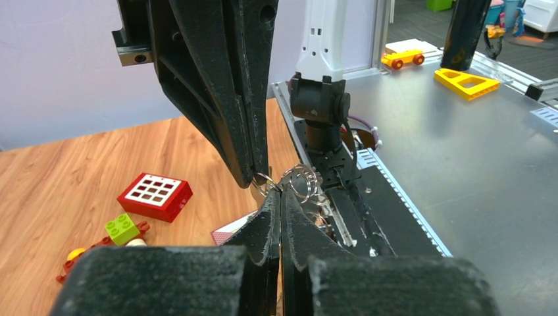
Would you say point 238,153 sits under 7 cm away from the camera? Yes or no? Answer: No.
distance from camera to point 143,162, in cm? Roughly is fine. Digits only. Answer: 57
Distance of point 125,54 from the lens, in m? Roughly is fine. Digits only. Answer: 0.15
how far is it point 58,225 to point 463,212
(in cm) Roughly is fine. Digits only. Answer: 63
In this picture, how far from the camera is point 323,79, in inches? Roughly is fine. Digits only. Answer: 16
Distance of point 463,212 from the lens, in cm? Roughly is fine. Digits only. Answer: 40
